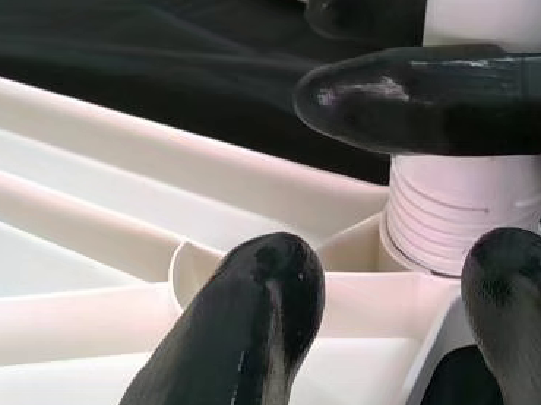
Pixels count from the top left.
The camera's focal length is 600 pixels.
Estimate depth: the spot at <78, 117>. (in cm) 31.1 cm
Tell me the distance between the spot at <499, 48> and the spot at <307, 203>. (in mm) 131 mm
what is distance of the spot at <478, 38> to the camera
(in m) 0.140 m
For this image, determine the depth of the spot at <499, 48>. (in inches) 5.1 in
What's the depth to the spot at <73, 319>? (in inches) 8.3 in
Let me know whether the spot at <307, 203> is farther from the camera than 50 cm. Nope
